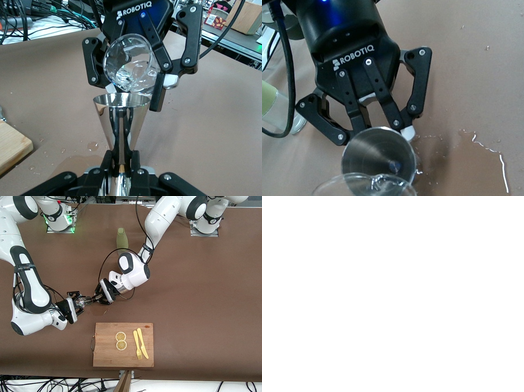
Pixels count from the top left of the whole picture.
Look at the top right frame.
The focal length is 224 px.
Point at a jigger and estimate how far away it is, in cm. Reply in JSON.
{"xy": [379, 162], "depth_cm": 17.7}
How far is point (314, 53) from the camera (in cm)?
21.4
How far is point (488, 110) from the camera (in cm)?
26.5
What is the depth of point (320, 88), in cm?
21.8
